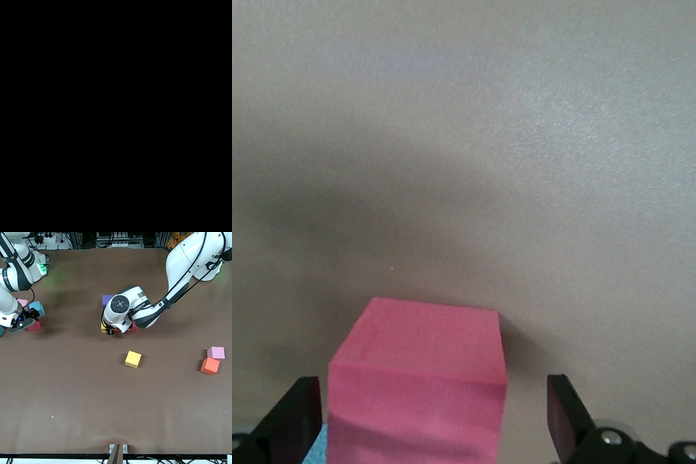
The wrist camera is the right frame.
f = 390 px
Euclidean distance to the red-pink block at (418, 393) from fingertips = 4 centimetres
